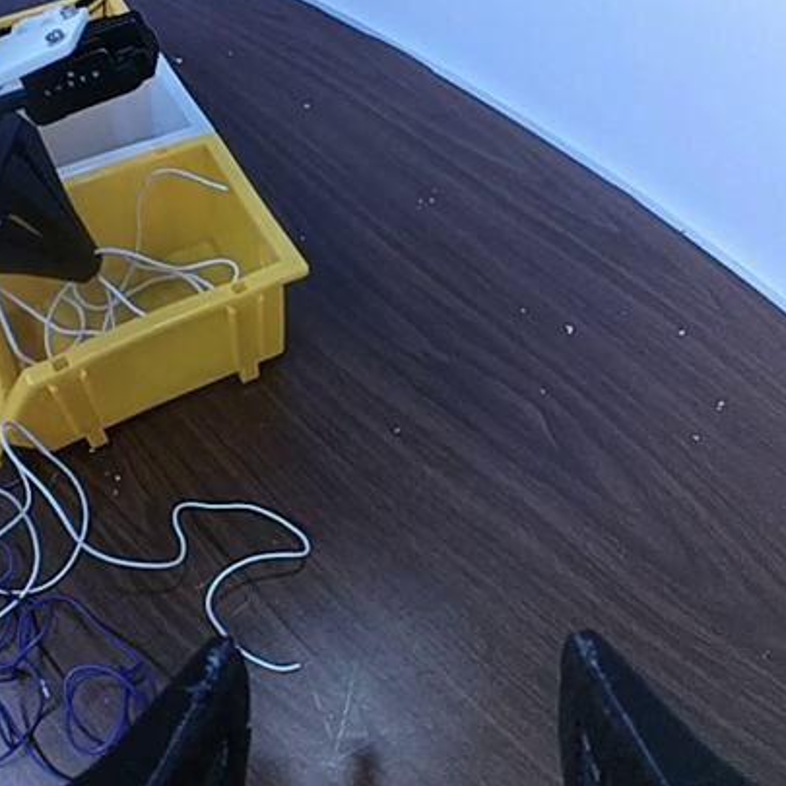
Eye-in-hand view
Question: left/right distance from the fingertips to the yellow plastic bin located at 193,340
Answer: From here, 9.6cm left.

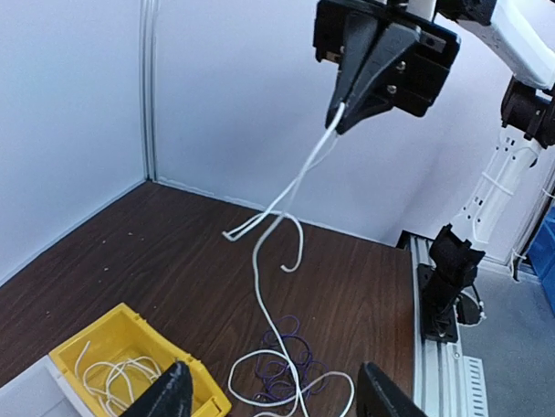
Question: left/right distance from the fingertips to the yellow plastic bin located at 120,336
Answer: From here, 20.0cm left.

